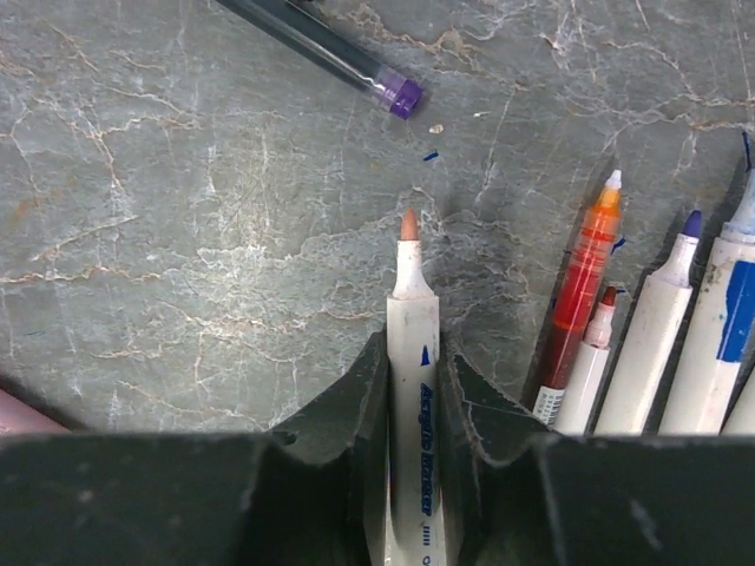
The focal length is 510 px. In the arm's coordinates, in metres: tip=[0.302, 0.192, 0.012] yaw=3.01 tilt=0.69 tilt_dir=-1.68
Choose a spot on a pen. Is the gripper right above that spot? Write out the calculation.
Pen: pixel (730, 289)
Going straight down, the gripper lands at: (415, 337)
Offset right in the image ≈ 0.084 m
Offset up in the image ≈ 0.018 m
Image right, in the arm's axes = (cos(yaw), sin(yaw)) = (cos(3.01), sin(3.01)) = (-0.991, 0.131)
Image up, in the arm's axes = (-sin(yaw), cos(yaw)) = (-0.131, -0.991)
Move = offset right × image right + offset up × image up = 0.084 × (-0.991, 0.131) + 0.018 × (-0.131, -0.991) = (-0.086, -0.007) m
Target = tip + move = (0.302, 0.192) + (-0.086, -0.007) = (0.216, 0.185) m
Length of the move = √((-0.086)² + (-0.007)²) = 0.086 m
Lined up (within 0.02 m)? 0.086 ≥ 0.02, so no
